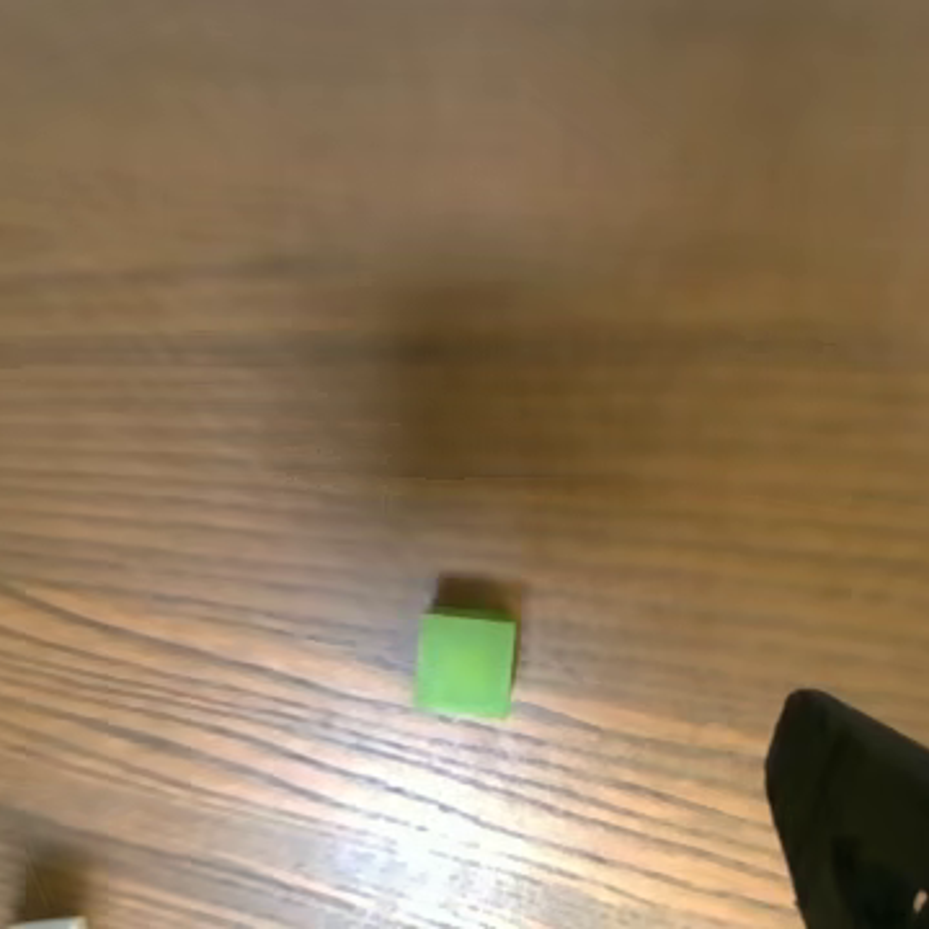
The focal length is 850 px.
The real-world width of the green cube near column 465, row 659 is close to 2.7 centimeters.
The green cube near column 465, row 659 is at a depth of 24.1 centimeters.
